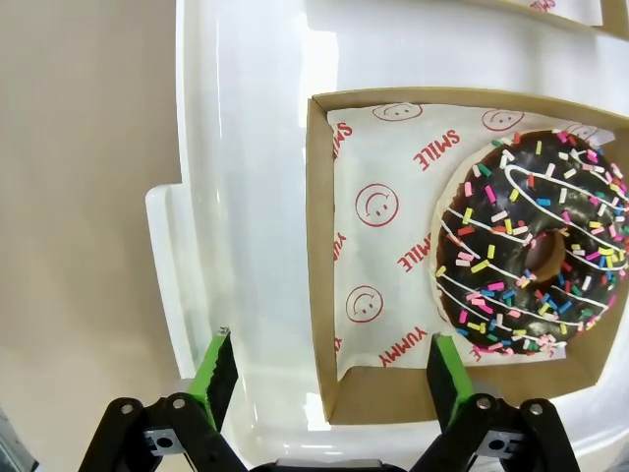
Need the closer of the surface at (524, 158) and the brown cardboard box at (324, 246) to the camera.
surface at (524, 158)
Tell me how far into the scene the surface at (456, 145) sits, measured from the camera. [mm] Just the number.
134
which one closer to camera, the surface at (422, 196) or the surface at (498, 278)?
surface at (498, 278)
